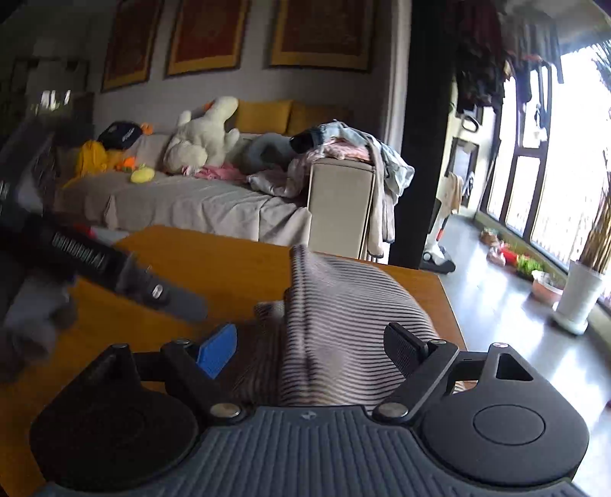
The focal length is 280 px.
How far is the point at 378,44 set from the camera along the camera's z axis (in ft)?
4.541

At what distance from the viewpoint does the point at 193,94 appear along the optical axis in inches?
70.26

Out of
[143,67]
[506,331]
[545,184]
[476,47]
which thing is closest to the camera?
[506,331]

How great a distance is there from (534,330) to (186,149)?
2384mm

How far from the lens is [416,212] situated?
1.501 meters

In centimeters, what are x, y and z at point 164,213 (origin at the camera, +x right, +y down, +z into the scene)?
(-68.3, -21.9, 121.2)

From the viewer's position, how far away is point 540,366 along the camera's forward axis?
0.965m

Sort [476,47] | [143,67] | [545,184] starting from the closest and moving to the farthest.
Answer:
[476,47] → [143,67] → [545,184]

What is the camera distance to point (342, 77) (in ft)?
5.186

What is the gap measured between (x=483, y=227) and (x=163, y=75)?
4.020 meters

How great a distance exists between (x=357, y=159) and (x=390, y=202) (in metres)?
0.347

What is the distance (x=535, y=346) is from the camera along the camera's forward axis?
110.5 centimetres

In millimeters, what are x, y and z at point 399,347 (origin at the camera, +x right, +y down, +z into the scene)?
(40, 38, 117)

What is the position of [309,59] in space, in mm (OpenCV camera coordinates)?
(-1, -1338, 1563)

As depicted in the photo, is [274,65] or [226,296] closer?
[226,296]

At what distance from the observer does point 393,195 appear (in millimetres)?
1303

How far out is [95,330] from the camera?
0.240m

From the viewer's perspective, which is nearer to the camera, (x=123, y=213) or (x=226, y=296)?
(x=226, y=296)

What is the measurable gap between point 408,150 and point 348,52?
83.4 cm

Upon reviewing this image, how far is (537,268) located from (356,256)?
194.4 cm

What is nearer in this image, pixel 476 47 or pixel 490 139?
pixel 476 47

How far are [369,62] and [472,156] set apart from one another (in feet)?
9.028

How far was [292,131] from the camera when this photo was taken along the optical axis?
1.684m
